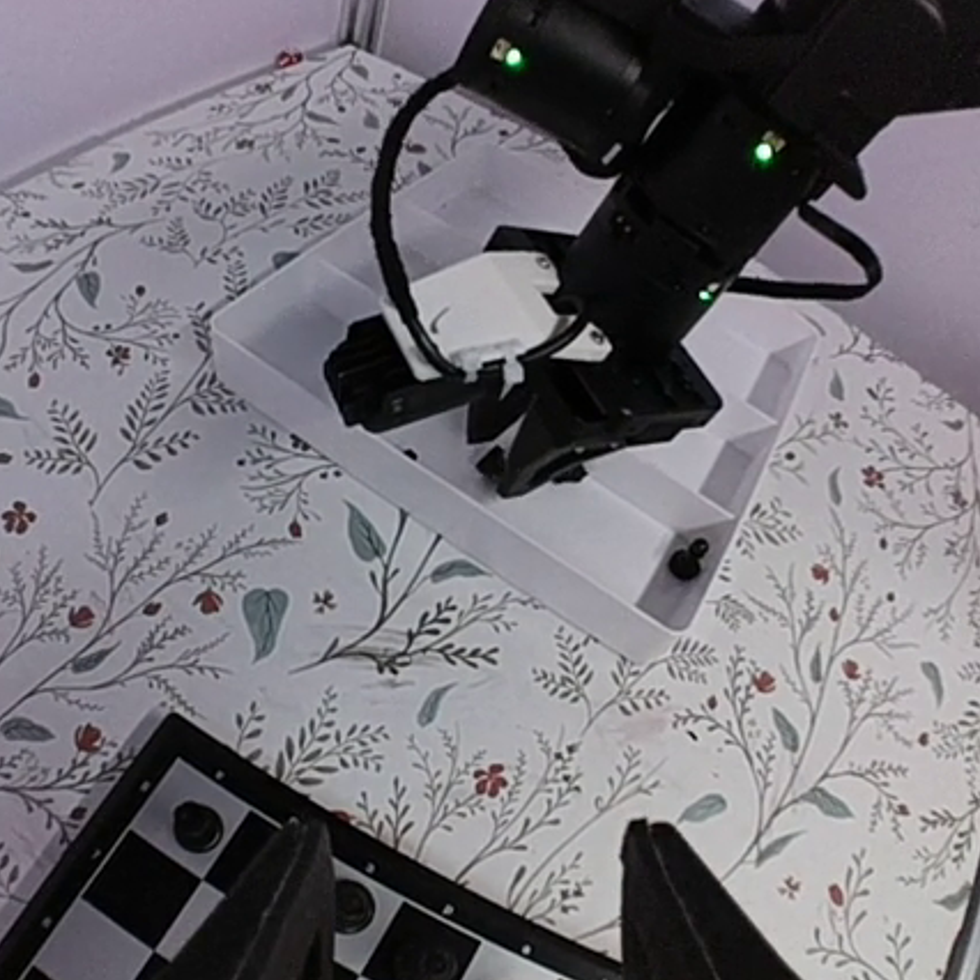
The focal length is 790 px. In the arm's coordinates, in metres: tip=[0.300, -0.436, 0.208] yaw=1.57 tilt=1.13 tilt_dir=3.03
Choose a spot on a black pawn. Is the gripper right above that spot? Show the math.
Black pawn: at (194, 822)
Going straight down, the gripper lands at: (357, 937)
Offset right in the picture ~ -0.059 m
Offset up in the picture ~ 0.035 m
Picture right, in the arm's axes = (cos(yaw), sin(yaw)) = (cos(1.57), sin(1.57)) = (0.001, 1.000)
Picture up, in the arm's axes = (-sin(yaw), cos(yaw)) = (-1.000, 0.001)
Move = offset right * picture right + offset up * picture up = -0.059 * (0.001, 1.000) + 0.035 * (-1.000, 0.001) = (-0.035, -0.059) m
Goal = tip + move = (0.300, -0.436) + (-0.035, -0.059) = (0.265, -0.495) m
Length of the move = sqrt((-0.035)**2 + (-0.059)**2) = 0.069 m
Lined up (within 0.02 m)? 0.069 >= 0.02, so no
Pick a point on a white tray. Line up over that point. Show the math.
White tray: at (629, 530)
Going straight down, the gripper lands at: (357, 937)
Offset right in the picture ~ 0.121 m
Offset up in the picture ~ 0.193 m
Picture right, in the arm's axes = (cos(yaw), sin(yaw)) = (cos(1.57), sin(1.57)) = (0.001, 1.000)
Picture up, in the arm's axes = (-sin(yaw), cos(yaw)) = (-1.000, 0.001)
Move = offset right * picture right + offset up * picture up = 0.121 * (0.001, 1.000) + 0.193 * (-1.000, 0.001) = (-0.193, 0.121) m
Goal = tip + move = (0.300, -0.436) + (-0.193, 0.121) = (0.107, -0.315) m
Length of the move = sqrt((-0.193)**2 + 0.121**2) = 0.228 m
Already lined up (within 0.02 m)? 0.228 >= 0.02, so no
